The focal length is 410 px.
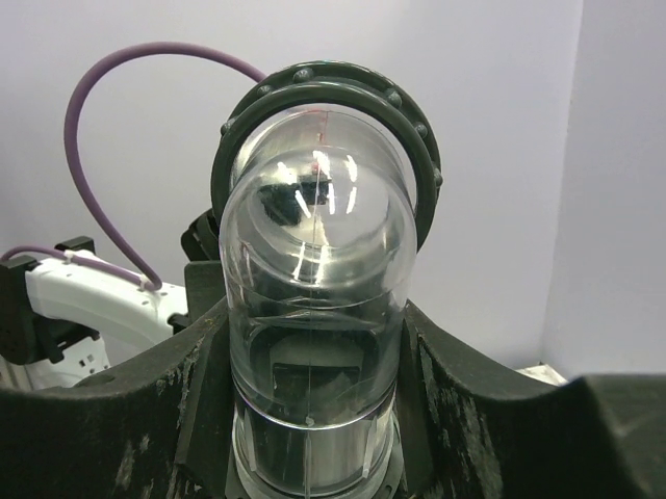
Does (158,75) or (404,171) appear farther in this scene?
(158,75)

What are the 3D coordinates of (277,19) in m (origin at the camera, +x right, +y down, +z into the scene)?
(-0.090, -0.357, 0.621)

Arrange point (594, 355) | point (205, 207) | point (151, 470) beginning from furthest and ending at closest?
1. point (594, 355)
2. point (205, 207)
3. point (151, 470)

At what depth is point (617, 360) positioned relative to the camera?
743 millimetres

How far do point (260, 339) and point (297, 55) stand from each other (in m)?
0.64

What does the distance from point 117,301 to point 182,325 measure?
3.09 inches

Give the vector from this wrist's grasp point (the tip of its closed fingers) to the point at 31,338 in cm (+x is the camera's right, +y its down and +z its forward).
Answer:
(-29.6, 6.7, 25.2)

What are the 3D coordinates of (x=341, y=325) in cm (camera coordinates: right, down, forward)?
(0.1, 1.6, 8.8)

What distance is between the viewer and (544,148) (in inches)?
31.02

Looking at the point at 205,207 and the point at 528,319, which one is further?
the point at 528,319

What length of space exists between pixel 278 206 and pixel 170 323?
0.28 m

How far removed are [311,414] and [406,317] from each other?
0.04 m

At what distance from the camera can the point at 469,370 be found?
8.0 centimetres

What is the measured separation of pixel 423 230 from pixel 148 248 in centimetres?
66.4

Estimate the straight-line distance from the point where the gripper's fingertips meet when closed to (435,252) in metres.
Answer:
0.69

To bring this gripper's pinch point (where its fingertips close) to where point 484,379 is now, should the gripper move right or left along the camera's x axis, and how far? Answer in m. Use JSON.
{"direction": "right", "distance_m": 0.033}

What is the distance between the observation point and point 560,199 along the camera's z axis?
833mm

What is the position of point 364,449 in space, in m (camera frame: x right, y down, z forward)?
(0.008, 0.052, 0.106)

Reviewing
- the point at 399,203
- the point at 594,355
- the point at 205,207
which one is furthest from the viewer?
the point at 594,355

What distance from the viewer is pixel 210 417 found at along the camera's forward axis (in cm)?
10.0

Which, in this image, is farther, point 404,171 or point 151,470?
point 404,171

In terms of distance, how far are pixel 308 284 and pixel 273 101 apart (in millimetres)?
48

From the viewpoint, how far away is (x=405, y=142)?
10.2cm

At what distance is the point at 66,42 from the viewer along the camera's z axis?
573 mm

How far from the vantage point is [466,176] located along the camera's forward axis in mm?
770

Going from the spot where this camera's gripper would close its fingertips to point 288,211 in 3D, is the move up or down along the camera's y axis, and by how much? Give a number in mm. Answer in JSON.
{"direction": "up", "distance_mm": 28}

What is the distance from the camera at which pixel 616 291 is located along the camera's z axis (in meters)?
0.73
